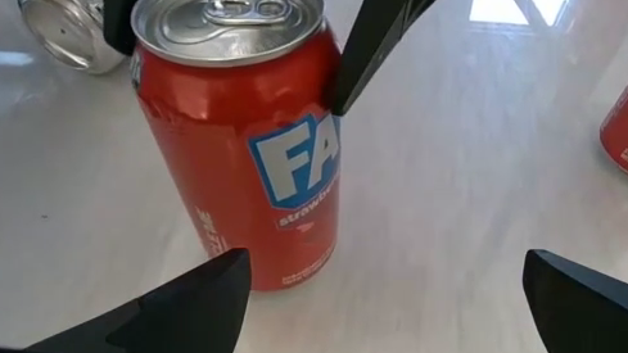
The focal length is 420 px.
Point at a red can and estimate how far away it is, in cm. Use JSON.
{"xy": [235, 59], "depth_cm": 10.3}
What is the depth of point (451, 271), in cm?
20.8
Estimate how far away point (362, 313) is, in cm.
19.4
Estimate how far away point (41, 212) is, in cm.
22.6
